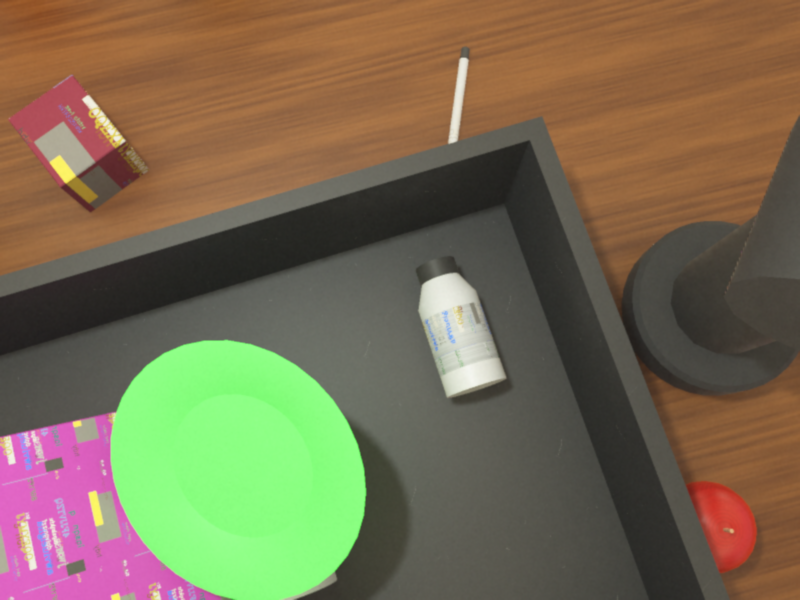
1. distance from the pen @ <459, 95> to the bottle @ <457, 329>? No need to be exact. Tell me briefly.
roughly 202 mm
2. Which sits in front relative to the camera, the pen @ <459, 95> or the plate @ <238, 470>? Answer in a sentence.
The plate is in front.
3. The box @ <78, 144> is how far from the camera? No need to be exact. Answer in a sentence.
It's about 542 mm away.
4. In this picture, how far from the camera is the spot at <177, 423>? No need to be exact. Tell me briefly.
455 mm, roughly.
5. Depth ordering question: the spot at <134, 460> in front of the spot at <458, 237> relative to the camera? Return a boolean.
True
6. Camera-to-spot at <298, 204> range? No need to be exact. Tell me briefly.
Estimated at 465 mm.
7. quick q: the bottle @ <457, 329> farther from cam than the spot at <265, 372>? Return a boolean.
True
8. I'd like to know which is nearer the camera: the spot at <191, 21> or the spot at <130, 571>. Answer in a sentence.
That would be the spot at <130, 571>.
